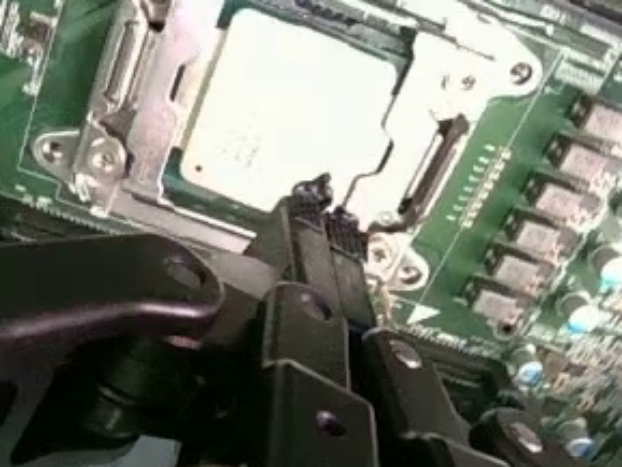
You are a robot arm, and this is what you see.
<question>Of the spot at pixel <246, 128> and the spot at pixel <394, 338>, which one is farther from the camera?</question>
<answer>The spot at pixel <246, 128></answer>
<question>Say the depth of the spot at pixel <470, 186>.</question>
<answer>About 21.2 cm</answer>
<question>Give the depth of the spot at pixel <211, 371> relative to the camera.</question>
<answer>About 11.1 cm</answer>
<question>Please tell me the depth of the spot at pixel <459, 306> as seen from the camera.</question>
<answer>About 22.7 cm</answer>
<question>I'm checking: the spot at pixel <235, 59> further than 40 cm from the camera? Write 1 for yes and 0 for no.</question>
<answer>0</answer>
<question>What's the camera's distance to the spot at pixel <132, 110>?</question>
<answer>About 19.4 cm</answer>
